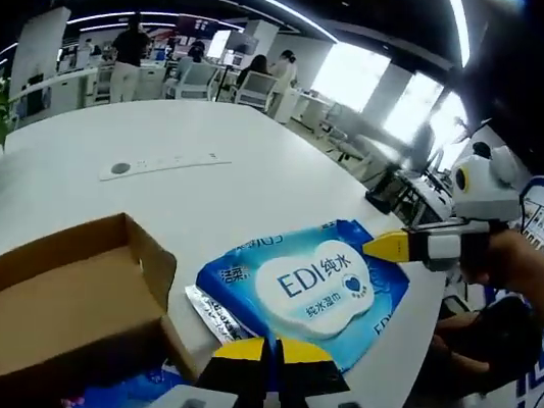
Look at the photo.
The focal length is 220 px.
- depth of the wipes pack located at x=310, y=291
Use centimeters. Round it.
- 14 centimeters
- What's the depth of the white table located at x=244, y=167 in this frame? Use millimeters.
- 489 millimeters
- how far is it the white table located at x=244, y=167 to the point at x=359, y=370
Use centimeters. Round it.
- 45 centimeters
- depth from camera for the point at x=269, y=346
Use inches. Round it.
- 4 inches
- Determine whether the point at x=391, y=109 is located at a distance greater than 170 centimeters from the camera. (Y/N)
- Y
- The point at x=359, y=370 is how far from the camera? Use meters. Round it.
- 0.20 meters
